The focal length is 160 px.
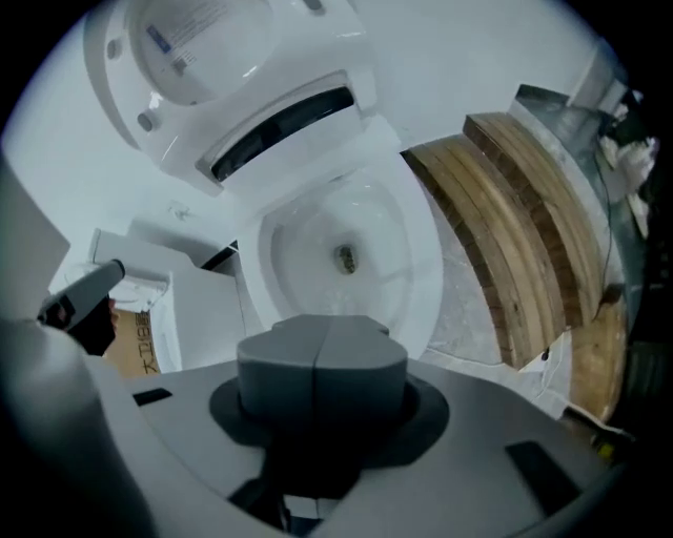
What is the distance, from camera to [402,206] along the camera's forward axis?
24.9 centimetres

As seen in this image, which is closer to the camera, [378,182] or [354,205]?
[378,182]

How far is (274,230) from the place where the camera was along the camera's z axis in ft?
1.205

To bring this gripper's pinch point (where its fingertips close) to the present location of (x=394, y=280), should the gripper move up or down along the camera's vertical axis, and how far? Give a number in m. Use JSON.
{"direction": "up", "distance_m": 0.034}

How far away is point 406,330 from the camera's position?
0.706 feet

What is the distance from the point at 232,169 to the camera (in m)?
0.239

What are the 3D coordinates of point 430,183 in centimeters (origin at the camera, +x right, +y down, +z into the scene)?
(40.2, -36.6, 55.2)

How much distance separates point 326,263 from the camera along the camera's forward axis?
1.575ft

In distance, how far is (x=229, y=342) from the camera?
641 mm

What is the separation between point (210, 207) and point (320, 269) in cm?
52.1

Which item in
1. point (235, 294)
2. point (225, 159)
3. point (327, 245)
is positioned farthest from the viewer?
point (235, 294)

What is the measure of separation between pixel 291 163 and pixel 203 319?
0.693 m

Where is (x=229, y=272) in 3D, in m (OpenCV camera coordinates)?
(-0.634, 0.007, 0.877)

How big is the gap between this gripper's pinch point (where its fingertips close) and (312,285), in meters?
0.326

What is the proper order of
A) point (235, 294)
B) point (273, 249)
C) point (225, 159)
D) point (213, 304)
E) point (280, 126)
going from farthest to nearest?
point (235, 294), point (213, 304), point (273, 249), point (225, 159), point (280, 126)

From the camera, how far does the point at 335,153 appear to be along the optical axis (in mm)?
255

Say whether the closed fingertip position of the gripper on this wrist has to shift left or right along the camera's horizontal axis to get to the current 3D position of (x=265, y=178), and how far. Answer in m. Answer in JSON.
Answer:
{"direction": "left", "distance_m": 0.123}

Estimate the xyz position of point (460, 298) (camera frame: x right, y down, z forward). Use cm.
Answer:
(48.8, 10.6, 51.7)

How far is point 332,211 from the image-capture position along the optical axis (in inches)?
16.32

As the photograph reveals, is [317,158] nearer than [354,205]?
Yes

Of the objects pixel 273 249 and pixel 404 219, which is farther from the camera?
pixel 273 249

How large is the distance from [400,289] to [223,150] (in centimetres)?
44.8

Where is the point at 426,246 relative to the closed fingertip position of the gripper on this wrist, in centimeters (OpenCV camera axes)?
(15.0, -9.2, 11.8)

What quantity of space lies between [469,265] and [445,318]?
0.771 ft

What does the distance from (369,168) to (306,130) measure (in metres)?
0.134

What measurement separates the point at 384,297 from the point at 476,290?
0.464 m

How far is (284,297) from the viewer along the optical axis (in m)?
0.323
